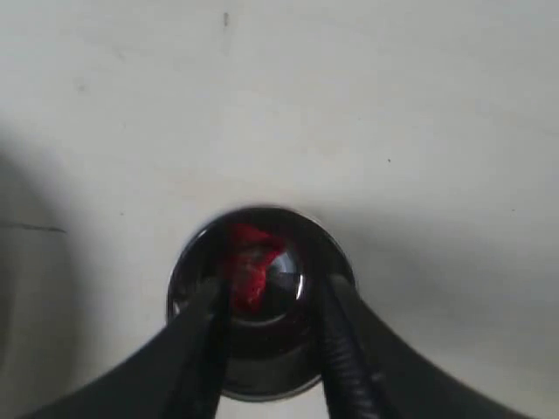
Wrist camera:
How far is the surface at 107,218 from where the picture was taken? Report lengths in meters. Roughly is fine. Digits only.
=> 0.22
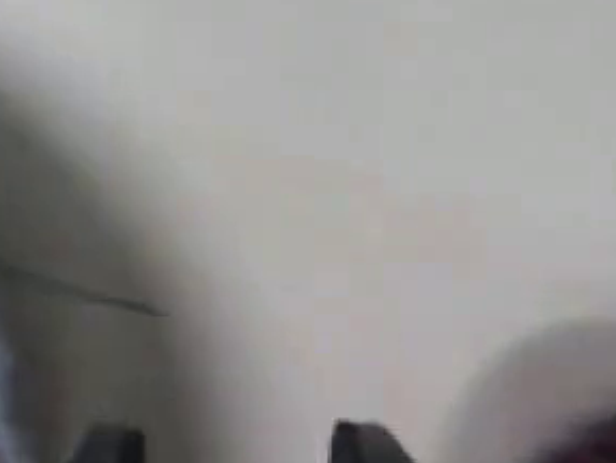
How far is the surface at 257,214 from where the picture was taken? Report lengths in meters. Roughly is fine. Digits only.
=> 0.23
